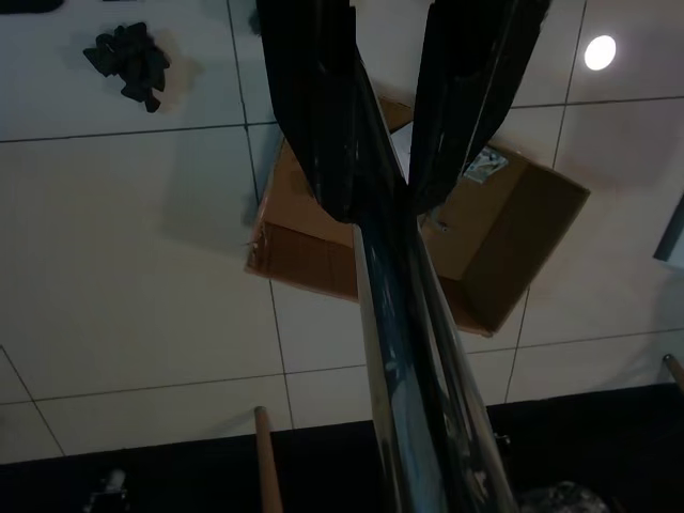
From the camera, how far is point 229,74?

25.1 inches, roughly.

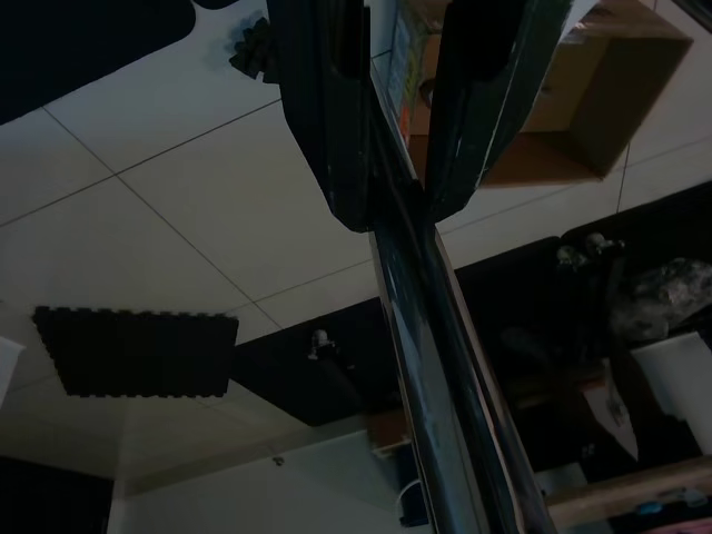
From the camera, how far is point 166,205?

37.5 inches, roughly.

